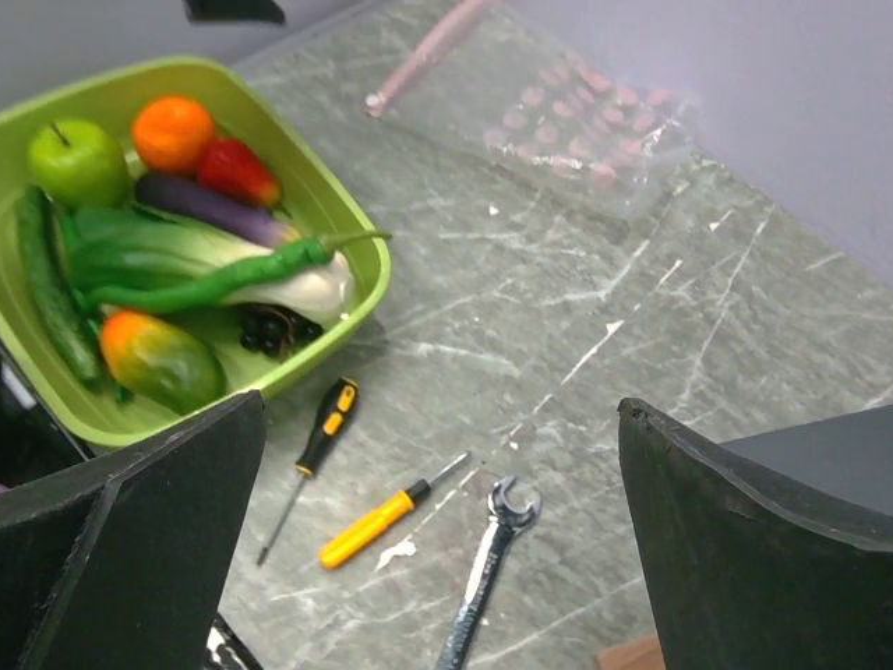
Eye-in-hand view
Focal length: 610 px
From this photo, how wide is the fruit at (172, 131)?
73 millimetres

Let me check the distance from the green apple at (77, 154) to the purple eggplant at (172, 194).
88 millimetres

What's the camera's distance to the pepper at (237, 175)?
574 millimetres

